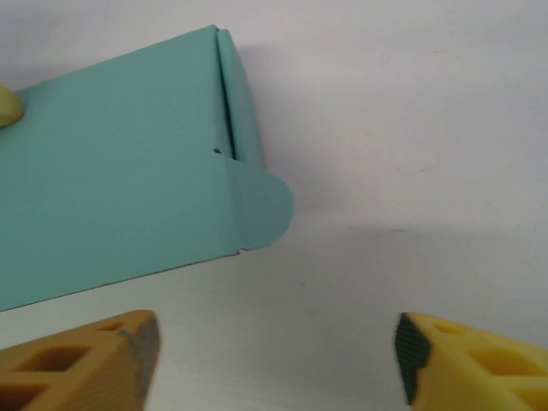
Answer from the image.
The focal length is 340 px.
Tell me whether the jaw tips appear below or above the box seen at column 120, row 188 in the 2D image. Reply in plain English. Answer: In the 2D image, the jaw tips are below the box seen at column 120, row 188.
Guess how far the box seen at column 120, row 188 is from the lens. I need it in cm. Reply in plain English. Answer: About 14.7cm from the camera.
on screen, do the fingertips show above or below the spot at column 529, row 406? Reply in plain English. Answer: The fingertips appear above the spot at column 529, row 406 in the image.
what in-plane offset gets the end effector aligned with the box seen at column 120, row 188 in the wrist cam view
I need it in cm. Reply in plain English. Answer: Needs 7.0cm to the left and 1.5cm up to point at the box seen at column 120, row 188.
